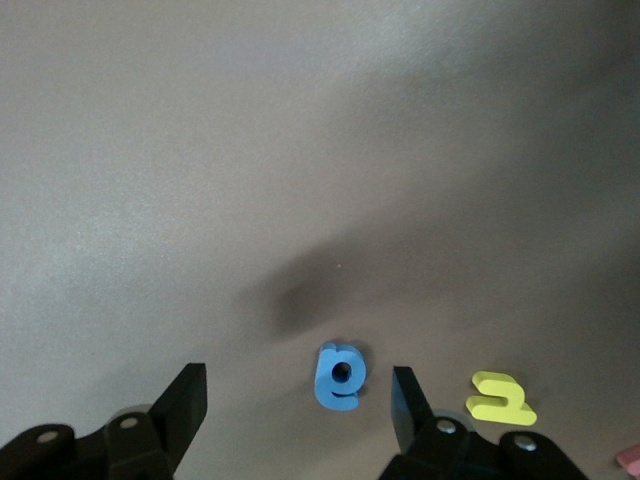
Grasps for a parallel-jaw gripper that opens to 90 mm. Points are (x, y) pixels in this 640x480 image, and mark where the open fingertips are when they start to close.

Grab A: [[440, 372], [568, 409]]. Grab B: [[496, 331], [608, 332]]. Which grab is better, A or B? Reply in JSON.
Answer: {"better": "A", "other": "misses"}

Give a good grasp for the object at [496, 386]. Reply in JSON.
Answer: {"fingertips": [[491, 433], [513, 355]]}

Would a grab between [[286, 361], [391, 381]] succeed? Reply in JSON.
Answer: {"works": true}

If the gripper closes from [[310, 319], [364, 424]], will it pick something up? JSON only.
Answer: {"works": true}

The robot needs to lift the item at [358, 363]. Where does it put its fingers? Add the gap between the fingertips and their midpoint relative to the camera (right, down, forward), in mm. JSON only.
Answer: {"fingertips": [[294, 370], [384, 377]], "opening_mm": 46, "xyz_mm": [8, 65, 195]}

